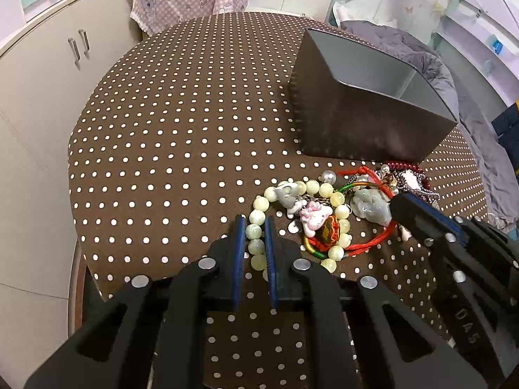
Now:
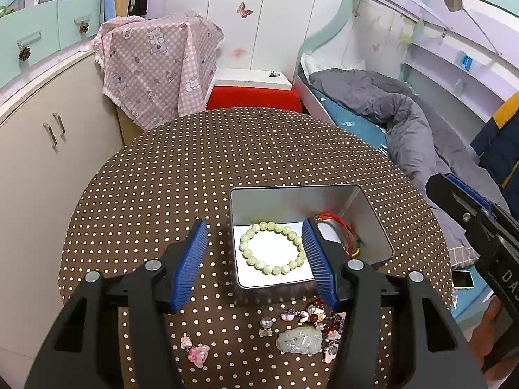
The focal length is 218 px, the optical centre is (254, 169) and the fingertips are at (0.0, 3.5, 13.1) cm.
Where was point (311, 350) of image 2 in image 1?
[384, 219]
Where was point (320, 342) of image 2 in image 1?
[392, 212]
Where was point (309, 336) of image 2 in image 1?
[378, 201]
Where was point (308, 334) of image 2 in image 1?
[377, 199]
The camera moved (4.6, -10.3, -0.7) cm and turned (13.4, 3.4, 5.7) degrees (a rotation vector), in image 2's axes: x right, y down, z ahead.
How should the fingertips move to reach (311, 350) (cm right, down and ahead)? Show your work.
In image 1: (384, 219)
Lens distortion: too large to triangulate
Depth by eye ≈ 14.0 cm
Right of the camera ≈ 5.2 cm
Down from the camera ≈ 16.4 cm
From the fingertips = (right, down, depth) − fingertips = (5.2, 16.4, 14.0) − (0.0, 3.5, 13.1) = (5.2, 12.9, 0.9) cm
Between the fingers? no
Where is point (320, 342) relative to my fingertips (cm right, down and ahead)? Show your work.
In image 1: (392, 212)
Lens distortion: too large to triangulate
Depth by eye ≈ 14.5 cm
Right of the camera ≈ 6.0 cm
Down from the camera ≈ 15.9 cm
From the fingertips = (right, down, depth) − fingertips = (6.0, 15.9, 14.5) − (0.0, 3.5, 13.1) = (6.0, 12.4, 1.4) cm
Between the fingers? no
